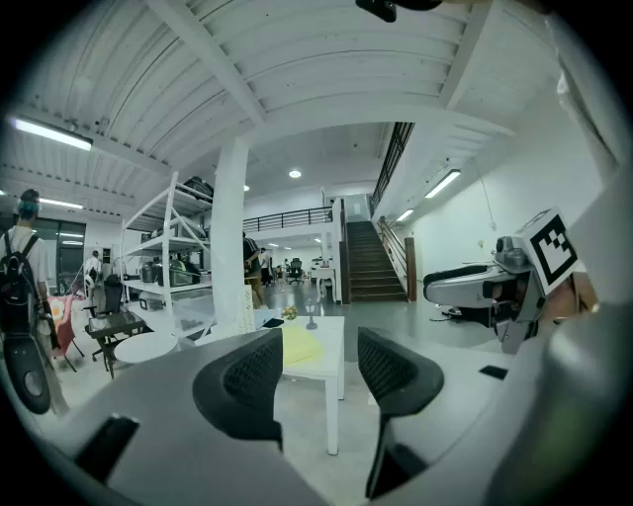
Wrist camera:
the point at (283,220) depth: 7.37 m
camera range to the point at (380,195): 5.03 m
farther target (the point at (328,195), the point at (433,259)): the point at (328,195)
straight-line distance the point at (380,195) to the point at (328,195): 2.89 m
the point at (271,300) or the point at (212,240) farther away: the point at (271,300)
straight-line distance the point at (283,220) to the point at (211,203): 6.14 m
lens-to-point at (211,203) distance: 1.37 m
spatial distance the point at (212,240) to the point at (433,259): 4.99 m
